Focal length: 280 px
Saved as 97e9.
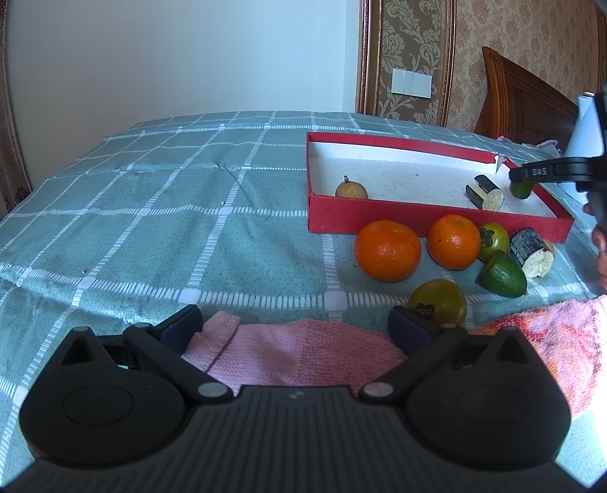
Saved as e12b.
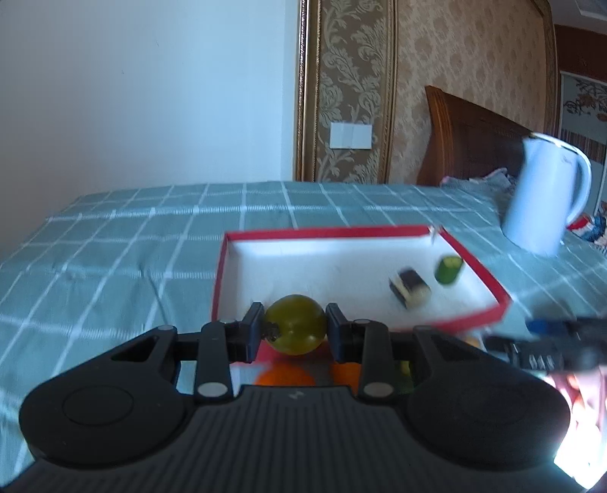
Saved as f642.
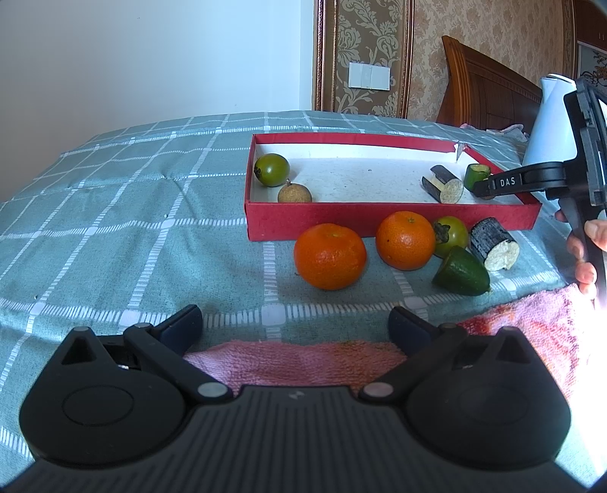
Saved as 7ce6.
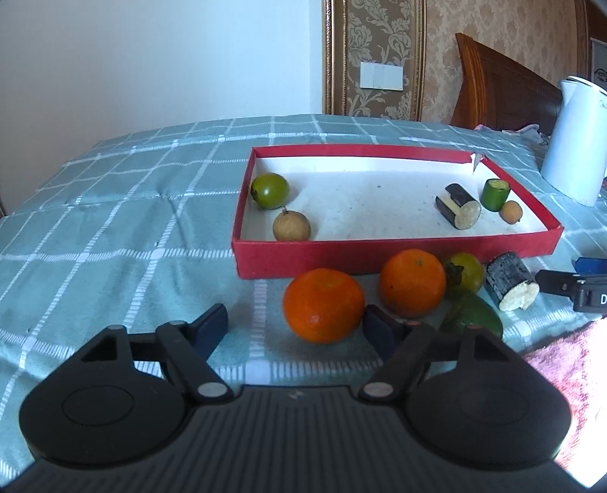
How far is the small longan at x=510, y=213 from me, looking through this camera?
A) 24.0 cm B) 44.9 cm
A
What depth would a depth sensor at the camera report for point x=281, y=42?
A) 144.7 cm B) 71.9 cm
B
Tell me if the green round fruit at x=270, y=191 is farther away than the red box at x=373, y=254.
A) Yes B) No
A
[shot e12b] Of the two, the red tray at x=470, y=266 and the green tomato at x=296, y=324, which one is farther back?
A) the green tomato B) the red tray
B
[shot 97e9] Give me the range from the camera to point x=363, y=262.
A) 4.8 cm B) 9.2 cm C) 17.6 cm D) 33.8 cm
C
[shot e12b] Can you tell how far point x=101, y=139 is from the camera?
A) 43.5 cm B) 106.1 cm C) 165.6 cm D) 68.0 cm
D
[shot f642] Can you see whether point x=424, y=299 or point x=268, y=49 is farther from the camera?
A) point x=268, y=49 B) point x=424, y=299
A
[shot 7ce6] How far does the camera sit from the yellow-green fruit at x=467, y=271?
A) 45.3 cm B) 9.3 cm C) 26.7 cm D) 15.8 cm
D
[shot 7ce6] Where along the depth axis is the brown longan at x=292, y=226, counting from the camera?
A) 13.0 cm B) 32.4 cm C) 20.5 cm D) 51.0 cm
C
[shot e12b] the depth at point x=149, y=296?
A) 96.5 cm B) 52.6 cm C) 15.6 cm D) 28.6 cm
D
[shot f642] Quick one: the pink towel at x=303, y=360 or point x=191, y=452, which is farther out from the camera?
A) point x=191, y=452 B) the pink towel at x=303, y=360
B
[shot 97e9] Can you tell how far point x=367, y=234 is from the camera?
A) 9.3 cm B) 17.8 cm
B
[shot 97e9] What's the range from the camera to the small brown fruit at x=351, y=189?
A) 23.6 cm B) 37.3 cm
A
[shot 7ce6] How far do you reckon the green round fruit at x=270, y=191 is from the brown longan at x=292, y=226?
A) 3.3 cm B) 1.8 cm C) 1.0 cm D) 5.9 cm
D
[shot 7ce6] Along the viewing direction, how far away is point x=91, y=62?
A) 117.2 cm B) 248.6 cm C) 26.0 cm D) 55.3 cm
D
